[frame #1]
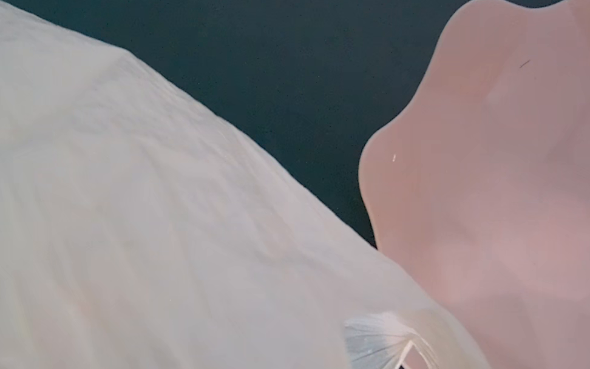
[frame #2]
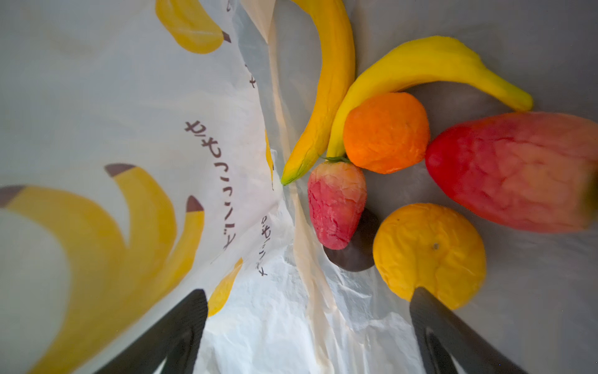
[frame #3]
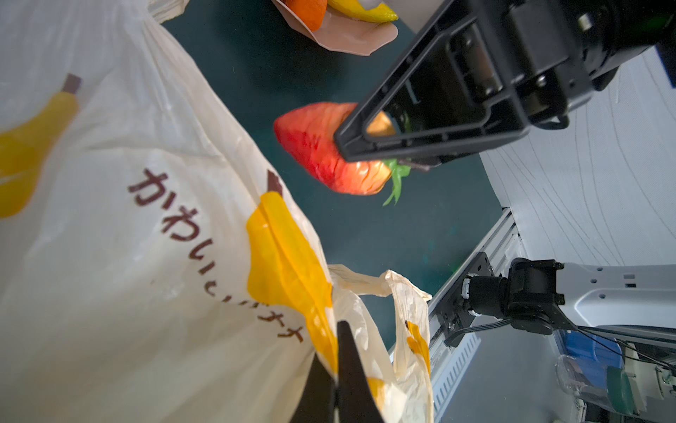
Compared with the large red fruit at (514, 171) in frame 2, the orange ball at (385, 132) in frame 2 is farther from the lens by 4.2 centimetres.
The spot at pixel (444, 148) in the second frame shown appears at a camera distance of 12.5 centimetres.
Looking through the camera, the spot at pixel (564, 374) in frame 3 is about 59.8 centimetres away.
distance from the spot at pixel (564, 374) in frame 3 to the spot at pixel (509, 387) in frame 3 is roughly 27.7 centimetres
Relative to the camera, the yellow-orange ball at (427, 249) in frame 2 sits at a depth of 13.5 centimetres.
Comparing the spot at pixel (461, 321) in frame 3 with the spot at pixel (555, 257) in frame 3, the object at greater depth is the spot at pixel (555, 257) in frame 3.
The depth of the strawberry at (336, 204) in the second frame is 16.5 centimetres.
